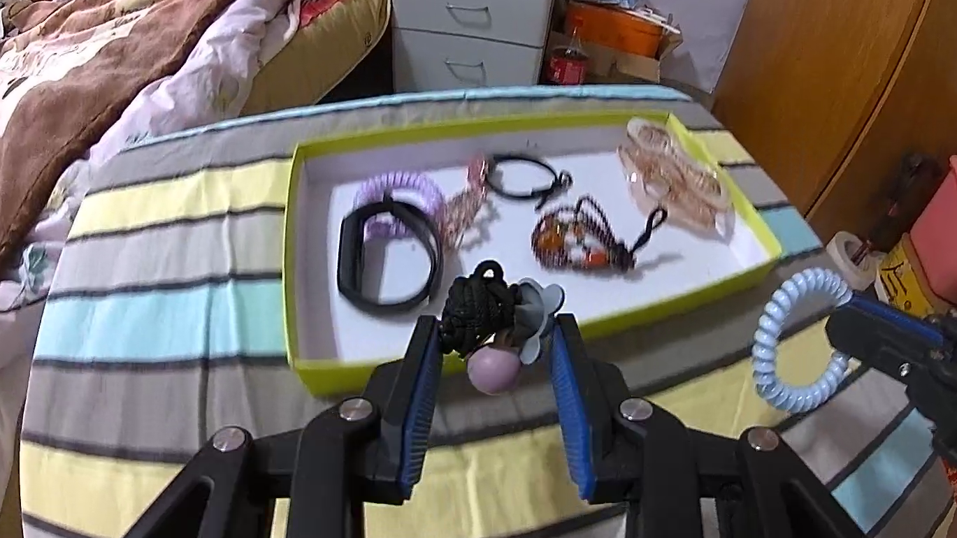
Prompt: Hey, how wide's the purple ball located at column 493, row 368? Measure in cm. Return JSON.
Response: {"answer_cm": 1.4}

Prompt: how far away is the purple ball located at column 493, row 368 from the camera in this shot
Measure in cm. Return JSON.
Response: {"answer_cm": 10.9}

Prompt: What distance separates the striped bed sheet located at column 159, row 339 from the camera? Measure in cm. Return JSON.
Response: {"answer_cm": 17.7}

